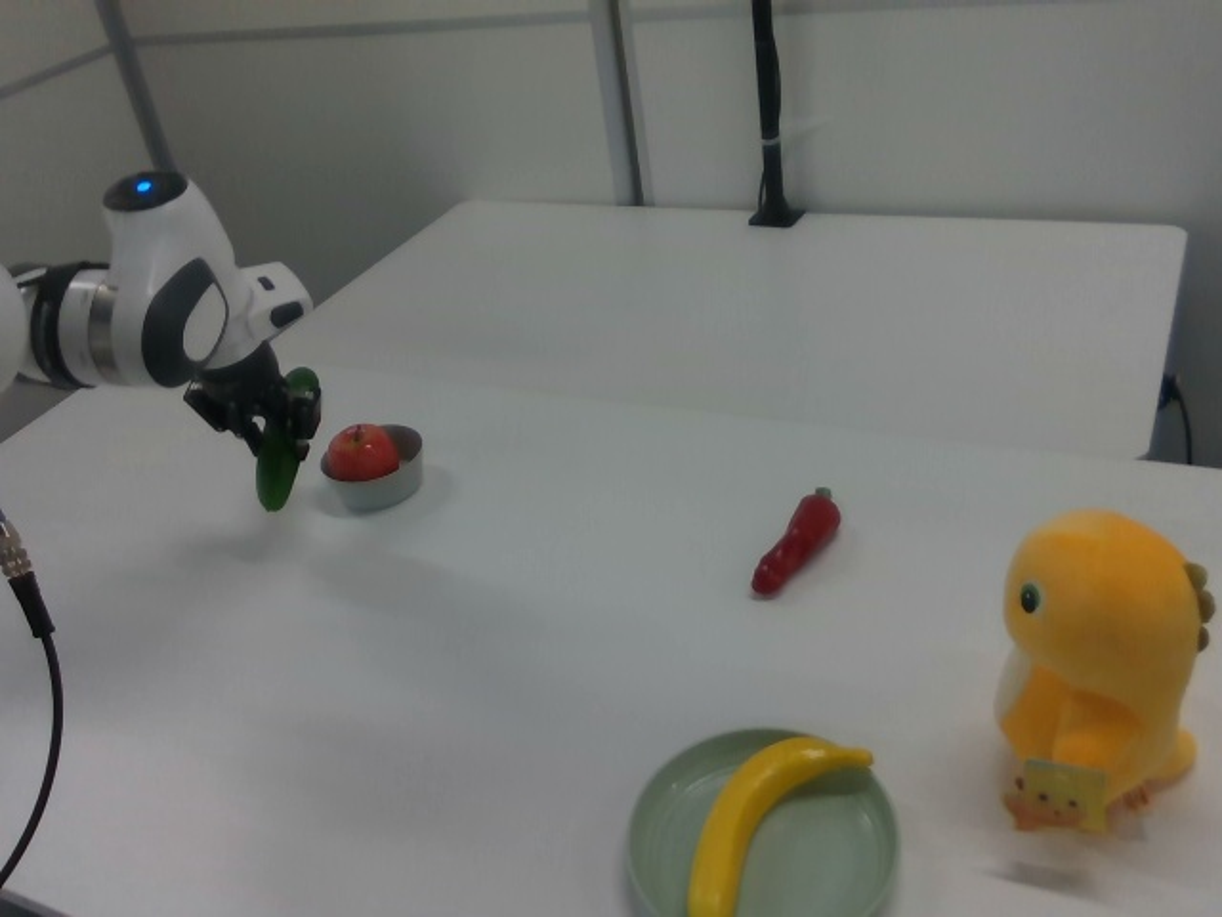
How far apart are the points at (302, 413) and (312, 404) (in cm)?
1.6
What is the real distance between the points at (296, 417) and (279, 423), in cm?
3.0
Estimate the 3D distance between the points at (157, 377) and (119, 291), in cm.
7.4
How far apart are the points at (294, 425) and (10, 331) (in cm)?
47.2
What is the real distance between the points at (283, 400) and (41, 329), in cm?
25.9
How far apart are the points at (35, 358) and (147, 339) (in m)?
0.104
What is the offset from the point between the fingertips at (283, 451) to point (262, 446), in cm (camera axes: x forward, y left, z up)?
0.0, 2.3, 0.6
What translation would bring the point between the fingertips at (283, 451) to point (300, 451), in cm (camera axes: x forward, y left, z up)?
-2.0, -2.4, 0.0
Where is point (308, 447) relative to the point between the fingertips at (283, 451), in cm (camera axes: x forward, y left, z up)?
-1.4, -3.0, 0.4
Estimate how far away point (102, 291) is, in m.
0.935
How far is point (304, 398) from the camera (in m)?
1.154
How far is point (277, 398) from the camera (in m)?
1.150
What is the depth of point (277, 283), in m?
1.097
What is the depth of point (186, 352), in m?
0.949
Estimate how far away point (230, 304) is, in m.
1.039
